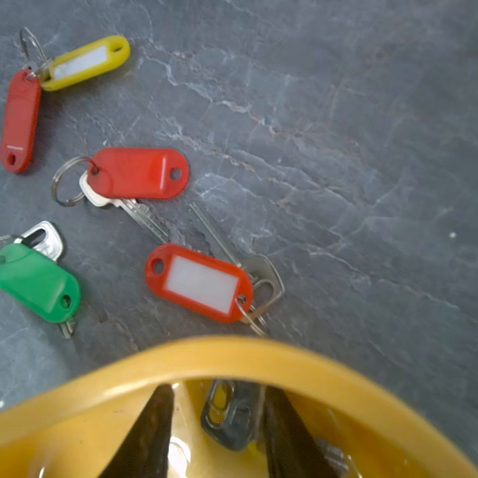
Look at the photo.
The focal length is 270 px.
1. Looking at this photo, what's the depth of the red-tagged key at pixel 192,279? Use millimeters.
115
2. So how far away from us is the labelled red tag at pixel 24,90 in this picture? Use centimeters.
13
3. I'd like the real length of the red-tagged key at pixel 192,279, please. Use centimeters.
5
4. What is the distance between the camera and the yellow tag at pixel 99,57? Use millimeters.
131
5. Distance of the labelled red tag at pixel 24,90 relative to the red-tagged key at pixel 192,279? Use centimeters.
12
